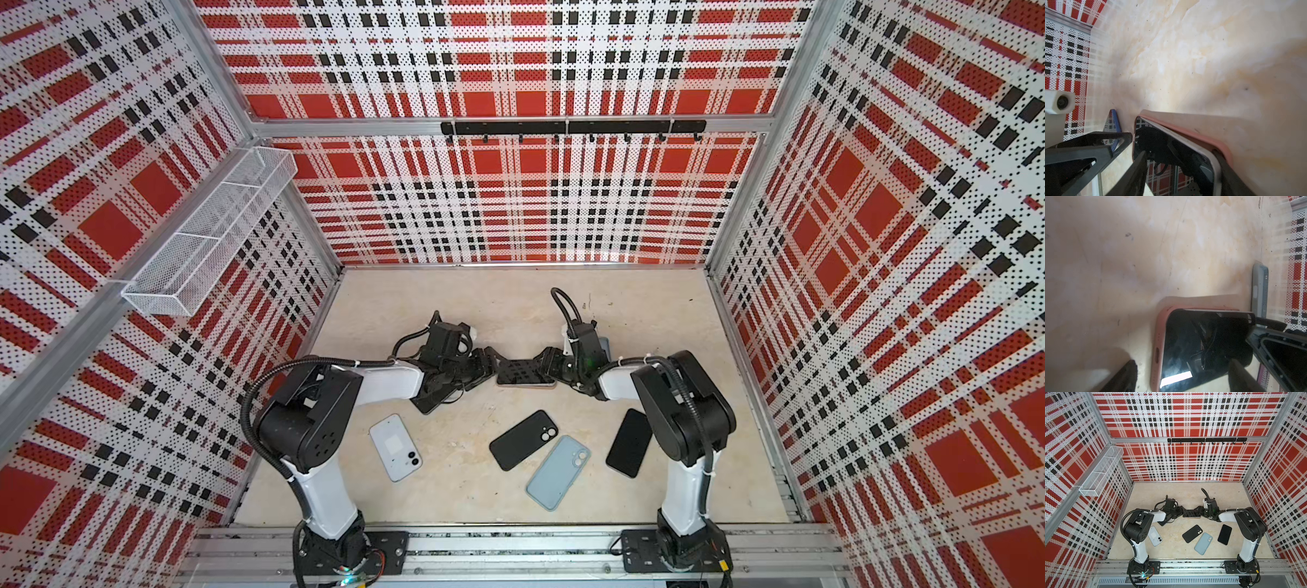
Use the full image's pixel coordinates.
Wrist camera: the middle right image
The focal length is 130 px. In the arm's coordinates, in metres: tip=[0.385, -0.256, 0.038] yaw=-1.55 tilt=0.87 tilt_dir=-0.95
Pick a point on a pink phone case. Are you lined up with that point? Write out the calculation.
Pink phone case: at (1158, 339)
Where the gripper would land if lowered vertically: (1167, 360)
Offset right in the picture ≈ -0.004 m
Offset up in the picture ≈ 0.015 m
Picture right, in the arm's axes = (cos(yaw), sin(yaw)) = (cos(-1.55), sin(-1.55)) = (0.021, -1.000)
Picture up, in the arm's axes = (-sin(yaw), cos(yaw)) = (1.000, 0.021)
Move = offset right · picture right + offset up · picture up = -0.004 · (0.021, -1.000) + 0.015 · (1.000, 0.021) = (0.015, 0.004) m
New position = tip + move = (0.385, -0.256) + (0.015, 0.004) = (0.400, -0.252) m
Distance to move = √(0.015² + 0.004²) = 0.016 m
Lined up (within 0.02 m)? 0.016 < 0.02, so yes
